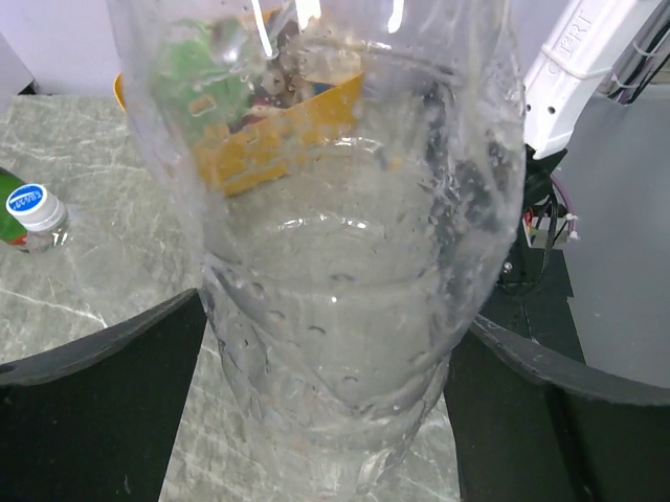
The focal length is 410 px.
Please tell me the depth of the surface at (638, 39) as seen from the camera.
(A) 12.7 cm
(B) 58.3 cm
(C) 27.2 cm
B
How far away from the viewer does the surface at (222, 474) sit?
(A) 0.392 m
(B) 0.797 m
A
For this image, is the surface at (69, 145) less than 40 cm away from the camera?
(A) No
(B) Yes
A
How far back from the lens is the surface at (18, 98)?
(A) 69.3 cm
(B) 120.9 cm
A
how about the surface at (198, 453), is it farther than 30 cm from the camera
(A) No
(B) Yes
B
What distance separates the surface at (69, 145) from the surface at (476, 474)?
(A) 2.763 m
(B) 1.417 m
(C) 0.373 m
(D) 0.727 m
D
